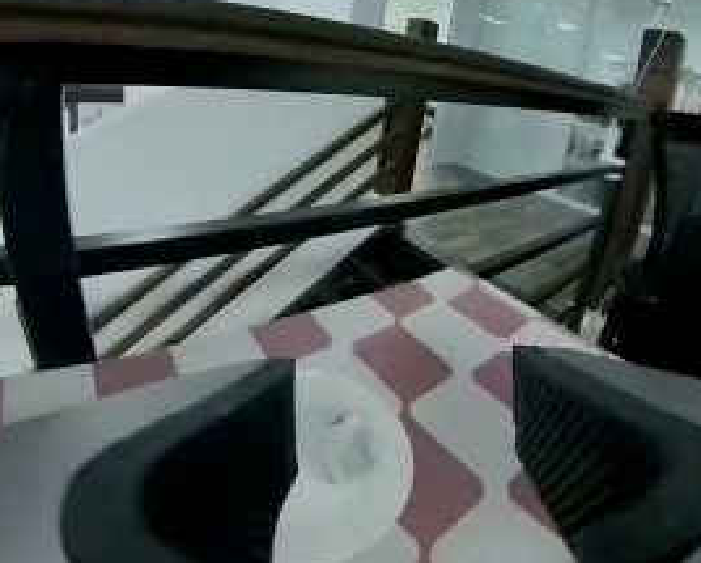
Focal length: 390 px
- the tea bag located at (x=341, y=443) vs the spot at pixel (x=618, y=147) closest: tea bag located at (x=341, y=443)
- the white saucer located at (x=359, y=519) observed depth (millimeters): 231
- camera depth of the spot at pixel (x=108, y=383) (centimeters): 30
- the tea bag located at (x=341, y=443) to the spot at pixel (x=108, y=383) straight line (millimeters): 186
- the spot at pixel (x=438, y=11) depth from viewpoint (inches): 137
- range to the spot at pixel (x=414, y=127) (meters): 2.15
